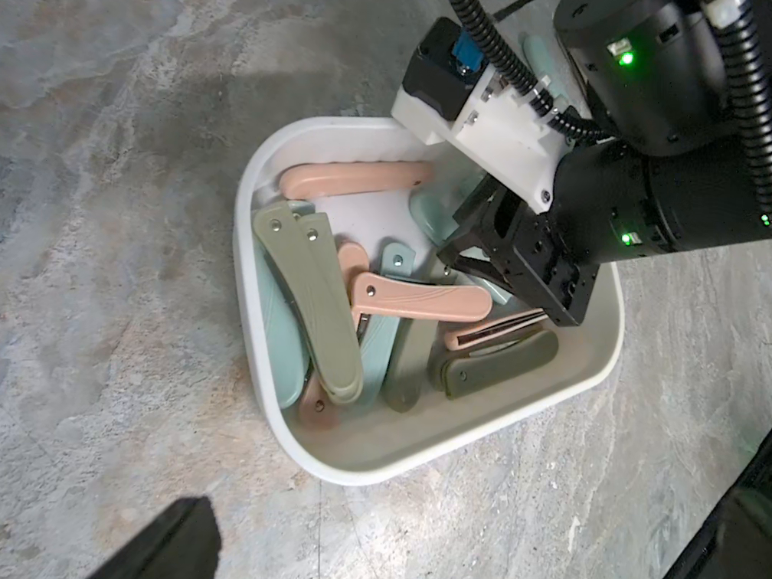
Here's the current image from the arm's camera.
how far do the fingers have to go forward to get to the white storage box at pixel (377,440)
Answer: 134 mm
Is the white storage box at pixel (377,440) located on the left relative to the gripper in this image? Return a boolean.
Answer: true
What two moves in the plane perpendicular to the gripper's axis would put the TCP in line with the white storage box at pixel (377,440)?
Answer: left 45 mm and down 131 mm
